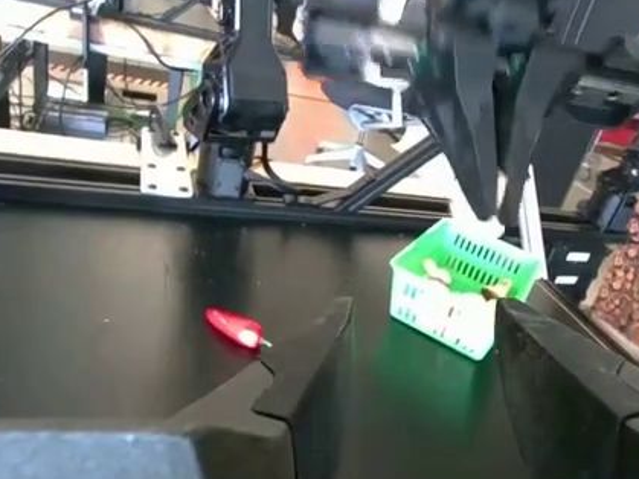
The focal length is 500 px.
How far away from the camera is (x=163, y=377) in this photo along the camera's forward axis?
13.31 inches

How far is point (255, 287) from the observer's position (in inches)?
17.55

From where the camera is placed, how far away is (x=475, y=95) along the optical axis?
0.690 feet

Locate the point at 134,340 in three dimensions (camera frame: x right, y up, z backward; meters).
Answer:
(-0.126, -0.071, -0.363)

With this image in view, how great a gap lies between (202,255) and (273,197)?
0.14 metres

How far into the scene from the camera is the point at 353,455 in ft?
1.01

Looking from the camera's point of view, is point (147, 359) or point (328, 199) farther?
point (328, 199)

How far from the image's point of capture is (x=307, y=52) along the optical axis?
0.24 m

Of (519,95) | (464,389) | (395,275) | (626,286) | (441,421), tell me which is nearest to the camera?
(519,95)

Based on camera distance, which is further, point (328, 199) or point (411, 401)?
point (328, 199)

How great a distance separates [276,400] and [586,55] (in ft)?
0.78

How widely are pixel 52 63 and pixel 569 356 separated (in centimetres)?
291.8

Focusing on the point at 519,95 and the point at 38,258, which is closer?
the point at 519,95

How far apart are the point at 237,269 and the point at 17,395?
0.20 metres

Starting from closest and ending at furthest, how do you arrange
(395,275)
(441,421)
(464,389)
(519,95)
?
(519,95)
(441,421)
(464,389)
(395,275)

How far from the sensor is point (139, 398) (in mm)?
320

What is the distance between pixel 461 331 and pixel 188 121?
0.35 meters

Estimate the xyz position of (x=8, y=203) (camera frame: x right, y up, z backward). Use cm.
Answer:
(-27.8, 3.2, -48.4)

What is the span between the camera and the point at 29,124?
2.18 m

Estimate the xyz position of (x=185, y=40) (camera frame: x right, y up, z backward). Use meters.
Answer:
(-0.371, 0.559, -1.442)

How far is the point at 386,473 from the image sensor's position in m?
0.30

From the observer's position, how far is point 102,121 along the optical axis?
2.33 m

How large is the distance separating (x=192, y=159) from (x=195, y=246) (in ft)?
0.55
